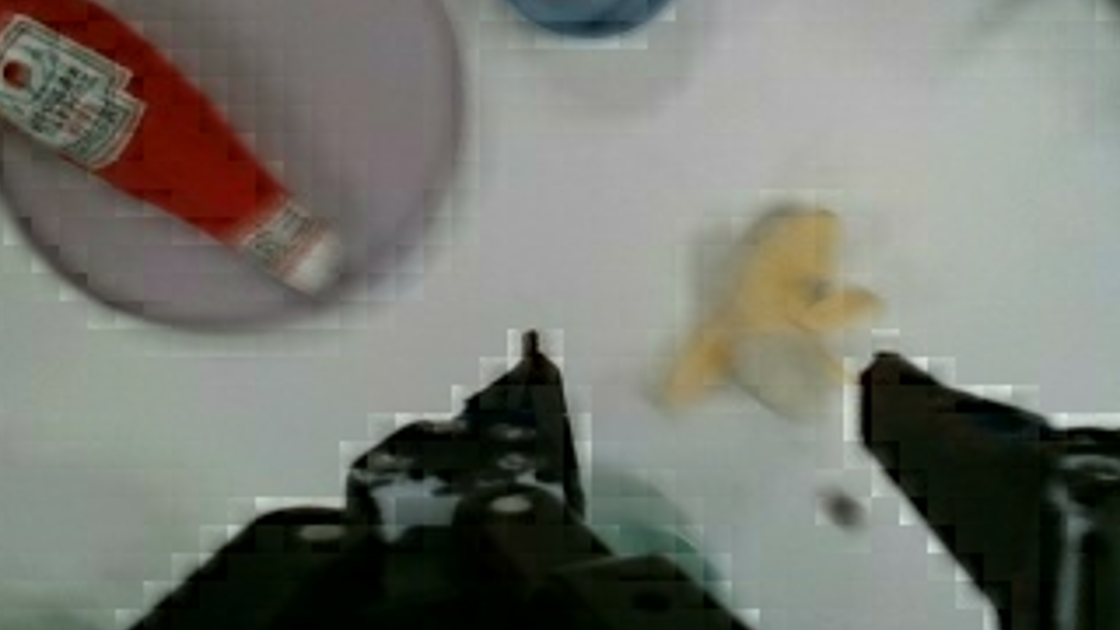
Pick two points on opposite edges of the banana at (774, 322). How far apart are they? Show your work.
Actual span ≈ 6.7 cm
Edges: (733, 298), (838, 361)
Apparent span = √((838 - 733)² + (361 - 298)²) = 122 px
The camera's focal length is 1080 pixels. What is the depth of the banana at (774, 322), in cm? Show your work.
Depth = focal length · actual span / apparent span = 1080 · 6.7 / 122 = 59.3 cm
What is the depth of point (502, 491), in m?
0.109
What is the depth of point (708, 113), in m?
0.594
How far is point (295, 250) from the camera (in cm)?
56.0
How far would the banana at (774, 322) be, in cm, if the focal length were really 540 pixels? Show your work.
Depth = focal length · actual span / apparent span = 540 · 6.7 / 122 = 29.7 cm
